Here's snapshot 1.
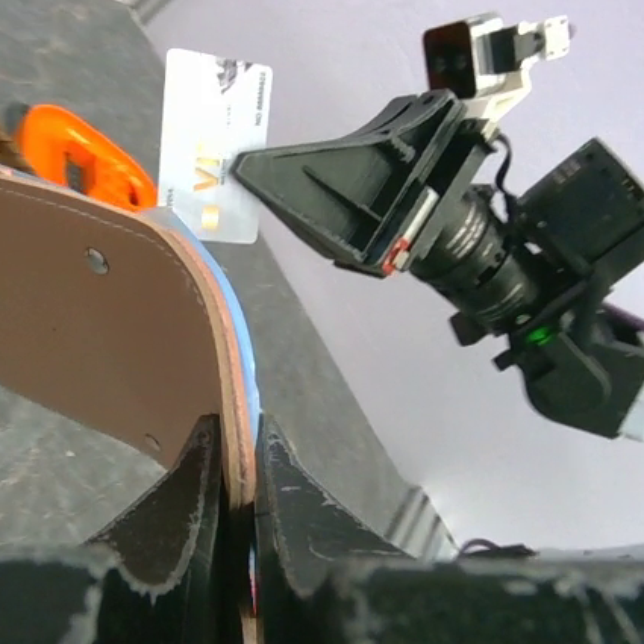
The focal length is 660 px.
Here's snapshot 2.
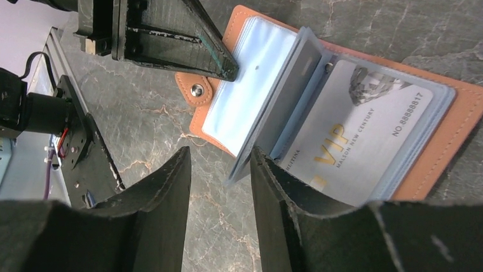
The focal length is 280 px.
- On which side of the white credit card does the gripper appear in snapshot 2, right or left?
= left
